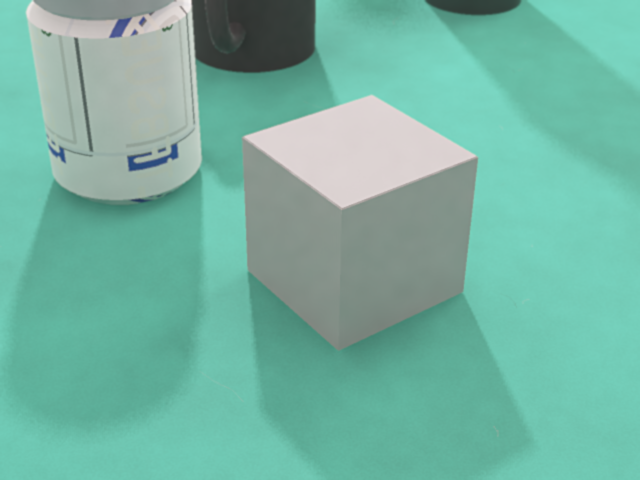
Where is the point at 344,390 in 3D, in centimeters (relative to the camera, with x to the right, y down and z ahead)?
(0.8, 4.8, 31.8)

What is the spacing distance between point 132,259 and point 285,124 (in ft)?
0.265

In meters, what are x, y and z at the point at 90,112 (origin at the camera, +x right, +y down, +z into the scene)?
(-0.087, -0.048, 0.378)

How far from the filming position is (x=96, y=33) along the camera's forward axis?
0.361 meters

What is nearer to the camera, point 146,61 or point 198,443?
point 198,443

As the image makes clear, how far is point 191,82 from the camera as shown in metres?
0.397

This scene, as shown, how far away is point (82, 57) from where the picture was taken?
0.366m

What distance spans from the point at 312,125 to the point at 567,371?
119 mm

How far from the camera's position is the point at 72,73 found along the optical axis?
370mm

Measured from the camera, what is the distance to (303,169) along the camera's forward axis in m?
0.321

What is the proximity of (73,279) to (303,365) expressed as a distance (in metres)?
0.096

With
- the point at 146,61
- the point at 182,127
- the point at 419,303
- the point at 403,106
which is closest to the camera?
the point at 419,303

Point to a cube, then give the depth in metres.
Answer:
[357, 217], 0.308 metres

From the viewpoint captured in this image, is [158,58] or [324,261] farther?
[158,58]

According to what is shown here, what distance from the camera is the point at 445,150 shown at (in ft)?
1.089

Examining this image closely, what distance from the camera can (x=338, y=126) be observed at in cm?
34.5

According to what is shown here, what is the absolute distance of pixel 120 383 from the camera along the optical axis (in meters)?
0.319

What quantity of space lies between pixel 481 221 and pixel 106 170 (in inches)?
5.89
